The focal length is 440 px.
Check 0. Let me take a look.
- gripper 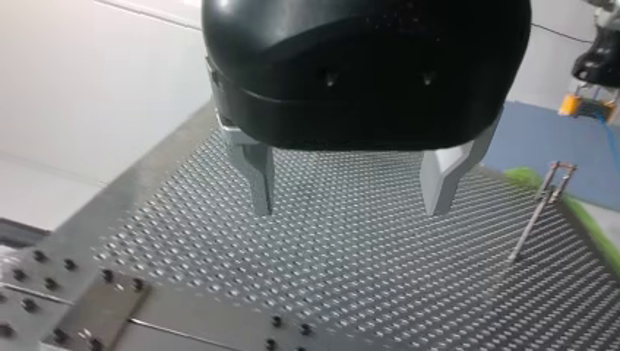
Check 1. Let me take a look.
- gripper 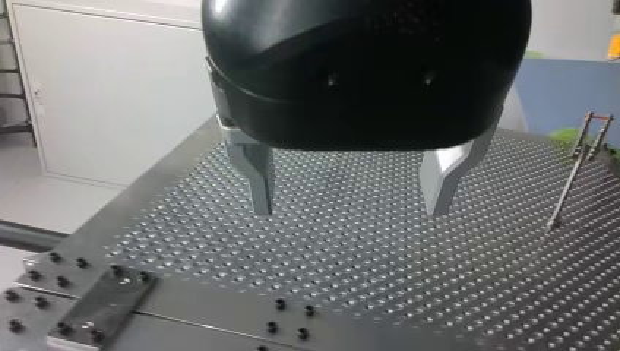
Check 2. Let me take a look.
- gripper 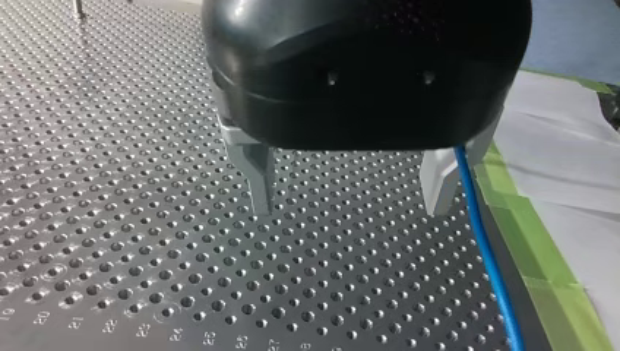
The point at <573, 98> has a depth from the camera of 29.8 in.
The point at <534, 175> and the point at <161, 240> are 16.1 in apart.
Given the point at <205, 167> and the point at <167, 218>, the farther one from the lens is the point at <205, 167>.
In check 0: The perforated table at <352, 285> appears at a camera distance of 20.9 in.
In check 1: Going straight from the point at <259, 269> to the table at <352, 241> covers 5.0 in.
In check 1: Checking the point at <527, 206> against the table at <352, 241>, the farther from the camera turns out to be the point at <527, 206>.
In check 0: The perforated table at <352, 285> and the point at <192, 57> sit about 46.3 in from each other.
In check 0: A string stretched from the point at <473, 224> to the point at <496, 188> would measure 9.1 in.
